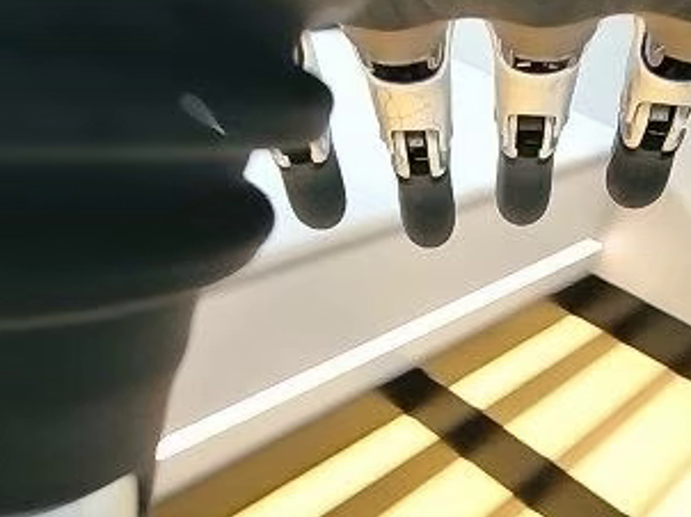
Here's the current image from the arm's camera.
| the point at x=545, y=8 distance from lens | 9 centimeters |
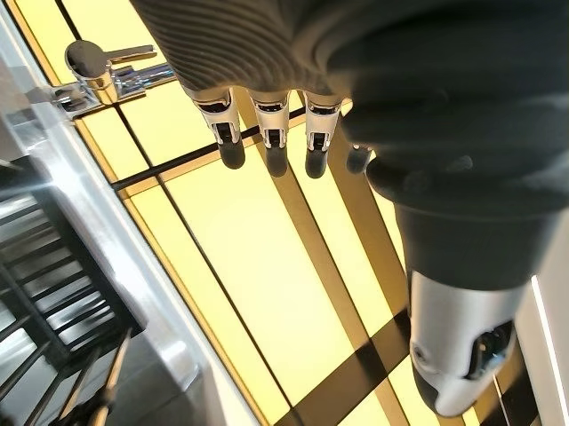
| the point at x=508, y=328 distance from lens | 7 centimeters |
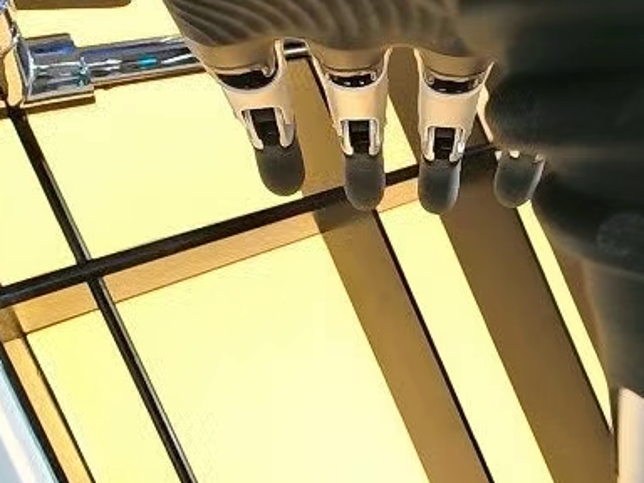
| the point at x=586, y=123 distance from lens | 6 centimeters |
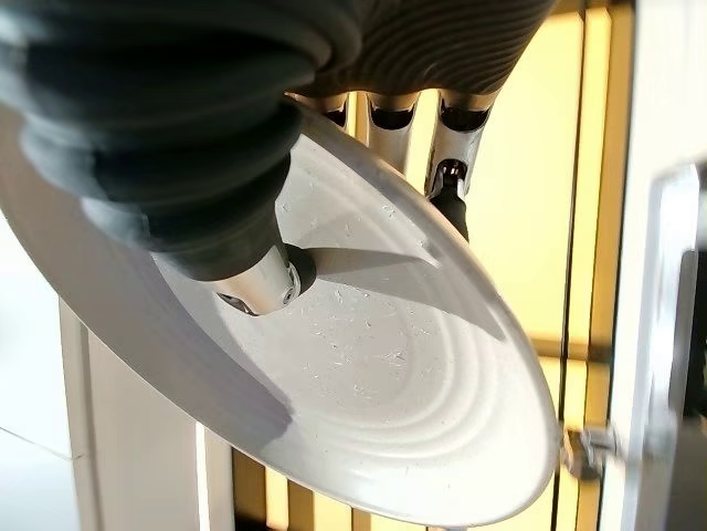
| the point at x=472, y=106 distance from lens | 9 centimeters |
